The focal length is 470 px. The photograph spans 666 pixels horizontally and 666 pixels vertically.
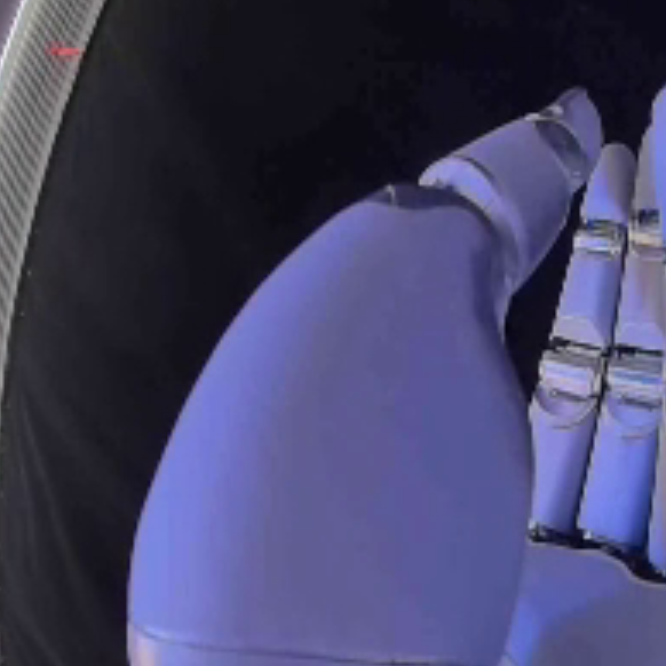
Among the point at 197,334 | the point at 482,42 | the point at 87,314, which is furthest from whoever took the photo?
the point at 87,314

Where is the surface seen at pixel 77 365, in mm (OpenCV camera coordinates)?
(-676, 78, 1176)

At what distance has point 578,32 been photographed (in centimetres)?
53.6

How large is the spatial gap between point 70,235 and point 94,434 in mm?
442

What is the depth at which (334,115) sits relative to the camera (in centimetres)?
76.3

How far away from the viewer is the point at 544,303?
550 mm

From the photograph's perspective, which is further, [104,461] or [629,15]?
[104,461]

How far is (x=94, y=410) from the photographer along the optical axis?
1.126 m

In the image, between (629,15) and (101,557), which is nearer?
(629,15)

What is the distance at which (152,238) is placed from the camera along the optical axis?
102.2cm

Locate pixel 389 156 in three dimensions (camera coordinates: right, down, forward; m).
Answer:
(0.082, -0.219, 0.700)

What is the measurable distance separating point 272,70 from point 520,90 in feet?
1.593

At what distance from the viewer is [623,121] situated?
502 mm

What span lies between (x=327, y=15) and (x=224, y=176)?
0.314 meters

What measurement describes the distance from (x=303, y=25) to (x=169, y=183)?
40.1 cm

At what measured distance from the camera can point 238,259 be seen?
87.1 cm

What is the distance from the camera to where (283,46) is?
0.842m

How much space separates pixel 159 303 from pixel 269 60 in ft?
1.507

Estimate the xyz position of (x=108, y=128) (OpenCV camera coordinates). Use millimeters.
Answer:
(-628, -410, 1178)

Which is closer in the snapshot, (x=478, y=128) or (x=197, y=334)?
(x=478, y=128)

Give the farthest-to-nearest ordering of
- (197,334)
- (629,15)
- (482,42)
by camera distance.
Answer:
(197,334), (482,42), (629,15)

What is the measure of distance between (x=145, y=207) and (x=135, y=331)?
0.219 meters

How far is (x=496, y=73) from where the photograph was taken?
606 mm
